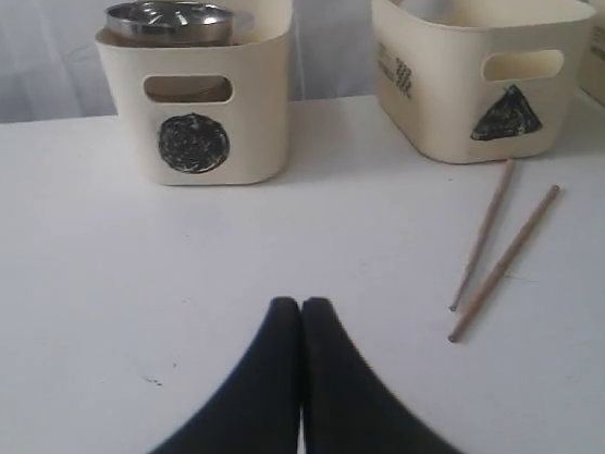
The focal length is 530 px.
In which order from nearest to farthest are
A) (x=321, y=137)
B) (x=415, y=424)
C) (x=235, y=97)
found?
(x=415, y=424) → (x=235, y=97) → (x=321, y=137)

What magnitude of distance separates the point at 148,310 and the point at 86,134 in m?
0.340

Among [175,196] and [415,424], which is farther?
[175,196]

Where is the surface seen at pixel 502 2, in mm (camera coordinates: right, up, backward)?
(241, 271, -642)

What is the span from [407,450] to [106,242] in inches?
17.02

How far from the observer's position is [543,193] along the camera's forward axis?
0.513 metres

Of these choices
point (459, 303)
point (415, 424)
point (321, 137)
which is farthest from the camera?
point (321, 137)

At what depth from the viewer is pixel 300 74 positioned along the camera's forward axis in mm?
772

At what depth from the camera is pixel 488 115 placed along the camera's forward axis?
1.708 feet

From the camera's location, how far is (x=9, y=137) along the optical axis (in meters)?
0.637

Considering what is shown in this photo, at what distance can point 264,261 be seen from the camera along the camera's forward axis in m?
0.433

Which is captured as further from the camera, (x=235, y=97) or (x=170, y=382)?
(x=235, y=97)

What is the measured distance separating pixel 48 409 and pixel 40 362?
1.63 inches

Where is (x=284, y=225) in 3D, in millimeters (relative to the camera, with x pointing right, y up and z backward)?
(-16, 1, -474)

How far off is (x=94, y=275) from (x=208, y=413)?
0.378 meters

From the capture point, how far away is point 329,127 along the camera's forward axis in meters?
0.644

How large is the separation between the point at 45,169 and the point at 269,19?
313mm

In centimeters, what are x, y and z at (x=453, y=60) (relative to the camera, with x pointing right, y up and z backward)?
(13.8, 15.2, -48.7)

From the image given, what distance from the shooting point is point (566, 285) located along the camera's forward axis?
0.408 m

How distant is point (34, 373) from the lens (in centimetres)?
34.4

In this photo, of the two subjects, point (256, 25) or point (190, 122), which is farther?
point (256, 25)

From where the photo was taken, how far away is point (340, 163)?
1.865 ft

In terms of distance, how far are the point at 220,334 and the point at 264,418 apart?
30.4 centimetres
